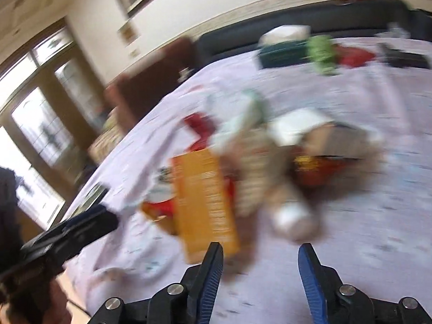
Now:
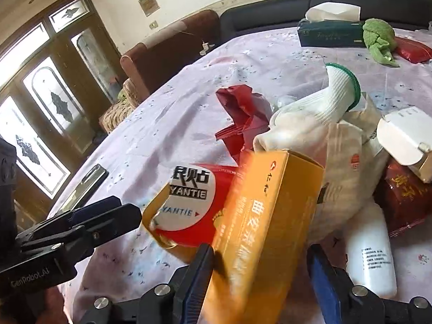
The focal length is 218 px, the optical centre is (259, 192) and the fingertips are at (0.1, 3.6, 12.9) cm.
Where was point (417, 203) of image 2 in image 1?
[321, 172]
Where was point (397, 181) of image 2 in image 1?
[305, 160]
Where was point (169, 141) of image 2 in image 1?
[156, 158]
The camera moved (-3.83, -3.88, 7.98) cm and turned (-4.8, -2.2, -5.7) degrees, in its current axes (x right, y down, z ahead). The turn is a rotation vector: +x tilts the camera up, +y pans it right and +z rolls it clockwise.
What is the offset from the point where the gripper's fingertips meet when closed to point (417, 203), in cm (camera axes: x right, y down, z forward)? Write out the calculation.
Same point in image 1: (321, 172)
Lens distortion: too large to triangulate
Estimated depth ≈ 11.3 cm
Right of the camera ≈ 10.2 cm
Down from the camera ≈ 0.7 cm
From the fingertips = (right, down, depth) − fingertips = (10.2, 0.7, 11.3) − (0.1, 3.6, 12.9) = (10.1, -2.9, -1.6) cm
Between the fingers? no
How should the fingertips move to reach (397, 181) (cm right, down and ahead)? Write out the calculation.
Same point in image 1: (305, 160)
Lens distortion: too large to triangulate
Estimated depth ≈ 12.4 cm
Right of the camera ≈ 9.2 cm
Down from the camera ≈ -0.7 cm
From the fingertips = (right, down, depth) − fingertips = (9.2, -0.7, 12.4) − (0.1, 3.6, 12.9) = (9.1, -4.3, -0.5) cm
Between the fingers? no
